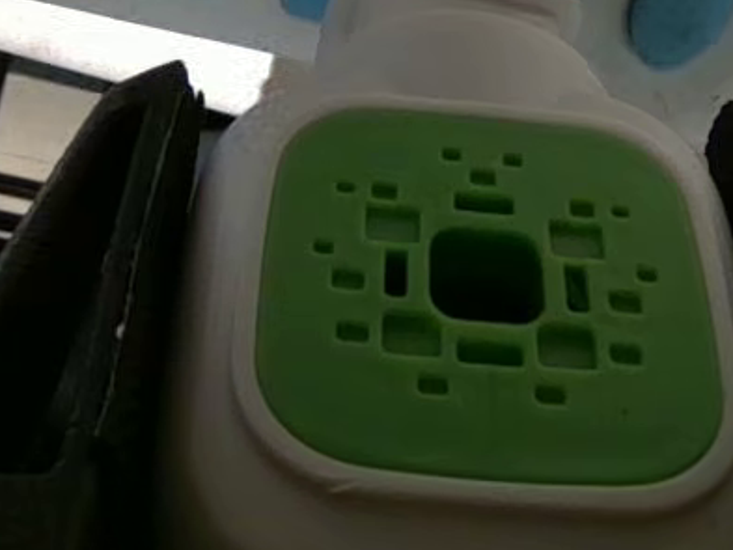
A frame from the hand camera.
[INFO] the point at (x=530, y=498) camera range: 3.0 in
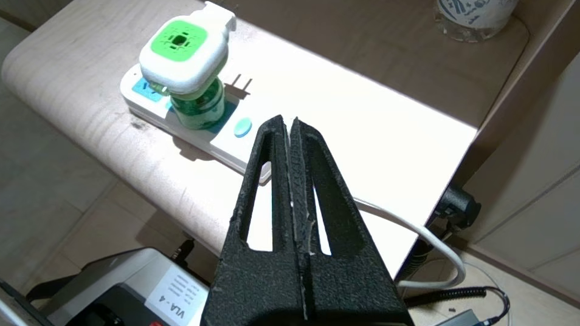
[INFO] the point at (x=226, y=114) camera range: 12.8 in
